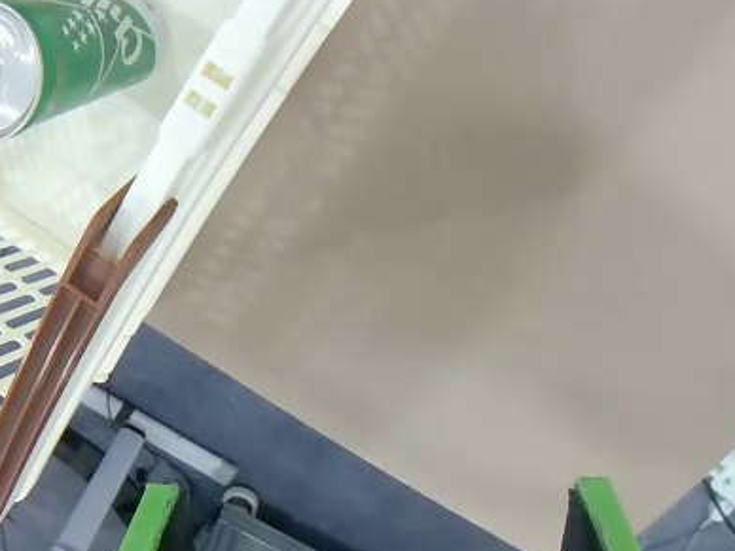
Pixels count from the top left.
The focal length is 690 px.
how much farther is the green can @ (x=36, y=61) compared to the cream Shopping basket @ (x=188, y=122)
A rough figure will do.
0.06 metres
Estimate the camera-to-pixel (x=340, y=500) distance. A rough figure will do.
1.59 metres
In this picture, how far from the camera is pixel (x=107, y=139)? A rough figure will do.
0.35 metres
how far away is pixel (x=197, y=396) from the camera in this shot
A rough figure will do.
1.50 metres
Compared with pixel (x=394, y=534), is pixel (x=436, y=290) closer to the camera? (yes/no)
yes
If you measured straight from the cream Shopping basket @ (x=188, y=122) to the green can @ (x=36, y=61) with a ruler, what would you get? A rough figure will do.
0.10 metres
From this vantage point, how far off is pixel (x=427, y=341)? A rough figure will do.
0.39 metres
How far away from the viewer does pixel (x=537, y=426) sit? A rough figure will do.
0.41 metres
